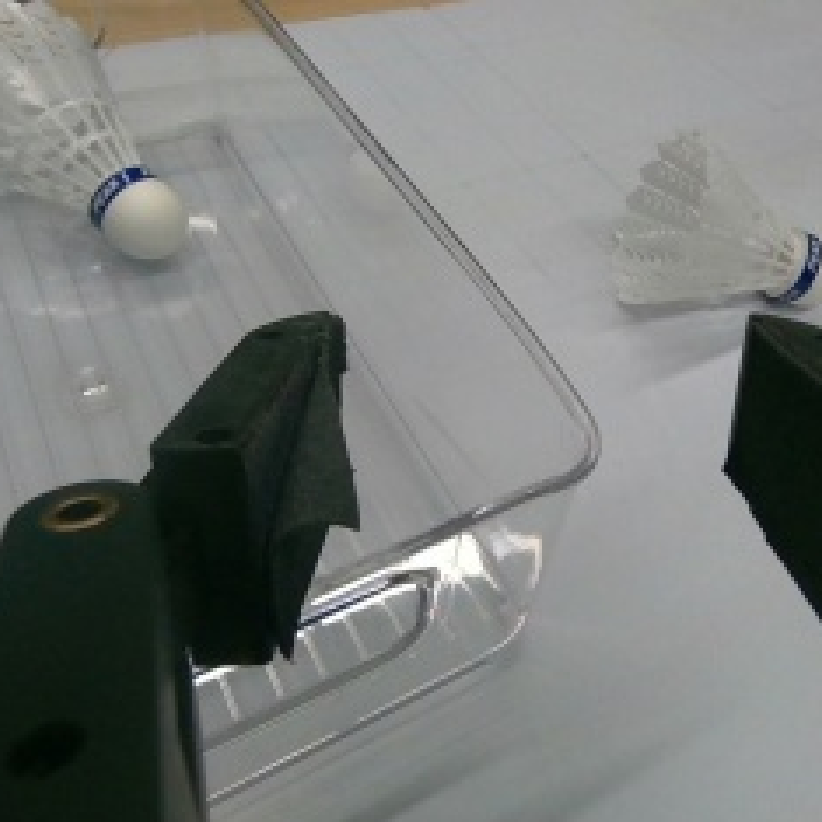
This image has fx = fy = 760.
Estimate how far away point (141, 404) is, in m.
0.220
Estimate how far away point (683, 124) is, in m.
0.363
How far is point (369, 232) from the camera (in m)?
0.201
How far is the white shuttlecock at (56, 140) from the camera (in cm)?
24.8
